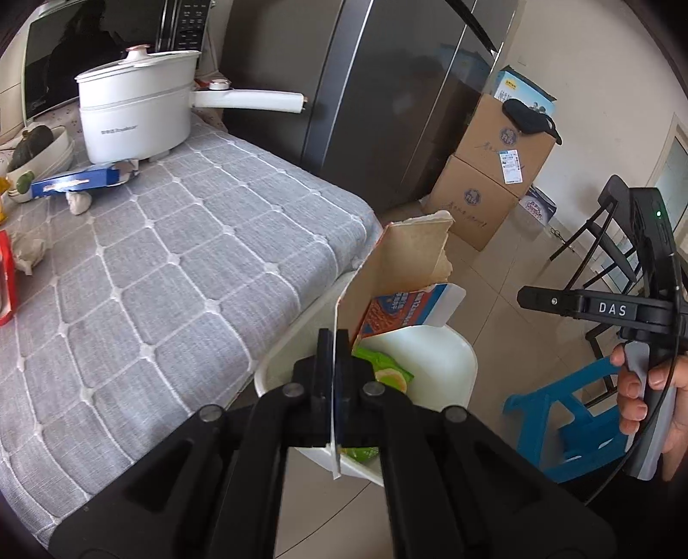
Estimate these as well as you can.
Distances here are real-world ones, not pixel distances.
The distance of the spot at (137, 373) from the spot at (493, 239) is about 142.3 cm.
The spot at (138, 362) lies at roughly 15.7 cm from the camera.
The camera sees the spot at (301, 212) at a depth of 32.7 cm.
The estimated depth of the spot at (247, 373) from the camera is 21.0 cm.
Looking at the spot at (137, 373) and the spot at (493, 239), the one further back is the spot at (493, 239).
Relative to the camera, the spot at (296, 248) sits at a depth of 28.1 cm.
